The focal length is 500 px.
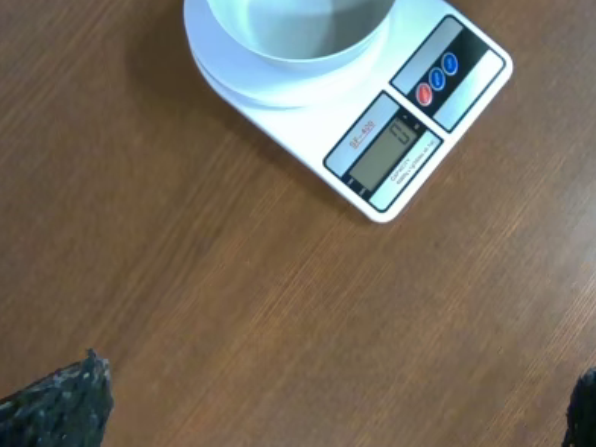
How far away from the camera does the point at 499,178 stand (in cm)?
34.0

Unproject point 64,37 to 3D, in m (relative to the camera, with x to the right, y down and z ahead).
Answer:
(-0.181, -0.146, 0.403)

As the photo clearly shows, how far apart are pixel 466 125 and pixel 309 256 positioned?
143mm

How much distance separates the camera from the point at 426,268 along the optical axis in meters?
0.339

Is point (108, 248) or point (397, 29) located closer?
point (397, 29)

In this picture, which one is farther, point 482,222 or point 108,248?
point 108,248

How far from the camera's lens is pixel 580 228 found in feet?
1.076

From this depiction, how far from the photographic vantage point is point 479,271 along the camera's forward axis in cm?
33.4

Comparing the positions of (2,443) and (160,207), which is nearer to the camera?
(2,443)

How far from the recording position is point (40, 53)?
0.404 meters

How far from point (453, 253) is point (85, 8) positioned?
342mm

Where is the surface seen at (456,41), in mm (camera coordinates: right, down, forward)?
(112, -128, 338)

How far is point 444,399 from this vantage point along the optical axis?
0.326 metres

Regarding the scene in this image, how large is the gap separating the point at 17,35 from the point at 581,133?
1.438 feet

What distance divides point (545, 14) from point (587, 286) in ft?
0.670

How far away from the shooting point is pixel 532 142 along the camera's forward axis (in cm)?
34.0

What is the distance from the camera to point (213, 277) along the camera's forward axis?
0.359 meters
